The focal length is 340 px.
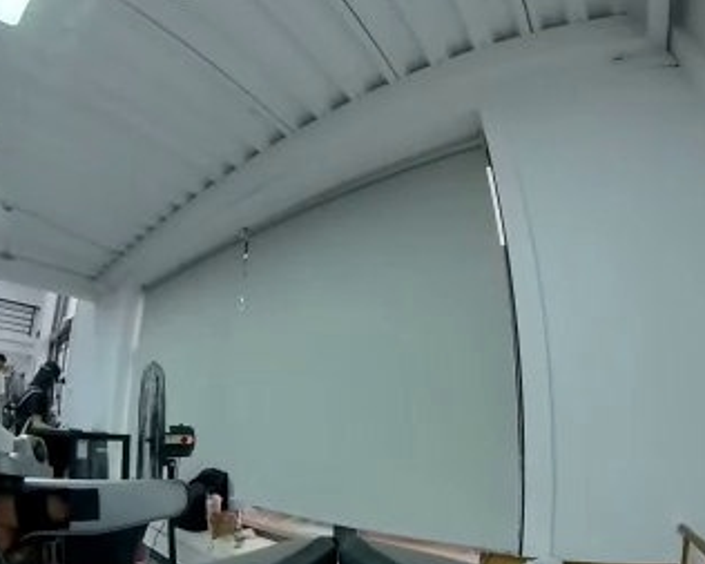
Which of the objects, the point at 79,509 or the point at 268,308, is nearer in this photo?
the point at 79,509

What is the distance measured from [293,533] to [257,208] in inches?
83.60

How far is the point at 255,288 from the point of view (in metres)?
2.303

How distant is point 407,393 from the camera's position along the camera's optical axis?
57.78 inches

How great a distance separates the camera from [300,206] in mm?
2325

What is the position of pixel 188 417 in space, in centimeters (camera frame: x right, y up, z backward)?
(-129.2, -100.6, -231.2)

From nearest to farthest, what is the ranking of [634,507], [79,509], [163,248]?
1. [79,509]
2. [634,507]
3. [163,248]

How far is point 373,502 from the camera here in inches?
52.82

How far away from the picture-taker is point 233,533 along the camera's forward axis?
1.578 meters

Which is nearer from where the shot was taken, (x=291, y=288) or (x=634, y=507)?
(x=634, y=507)

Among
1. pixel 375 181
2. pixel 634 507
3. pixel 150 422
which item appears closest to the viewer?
pixel 634 507

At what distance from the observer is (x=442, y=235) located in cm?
167.1

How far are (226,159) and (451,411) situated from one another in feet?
7.190

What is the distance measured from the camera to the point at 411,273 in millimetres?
1683

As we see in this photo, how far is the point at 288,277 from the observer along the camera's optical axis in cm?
214.6

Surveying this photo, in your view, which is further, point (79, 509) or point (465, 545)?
point (465, 545)

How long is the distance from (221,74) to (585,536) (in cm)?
263.8

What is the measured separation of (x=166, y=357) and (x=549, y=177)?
9.961ft

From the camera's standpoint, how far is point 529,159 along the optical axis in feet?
4.503

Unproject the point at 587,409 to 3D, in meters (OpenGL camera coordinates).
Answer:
(0.781, -0.373, -0.927)

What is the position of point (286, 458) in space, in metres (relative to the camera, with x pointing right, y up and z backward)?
(-0.376, -0.975, -1.694)

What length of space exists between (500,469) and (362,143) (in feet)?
5.807

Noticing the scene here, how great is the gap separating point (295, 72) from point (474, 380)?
71.52 inches
